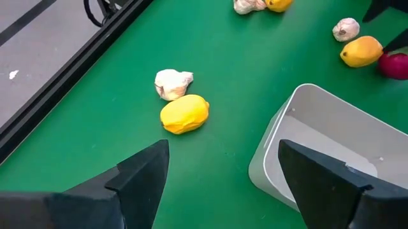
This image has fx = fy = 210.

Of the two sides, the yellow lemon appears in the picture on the right.
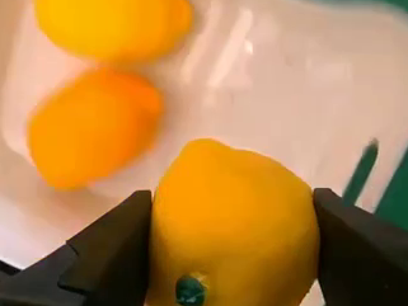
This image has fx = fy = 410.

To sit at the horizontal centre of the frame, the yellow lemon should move right.
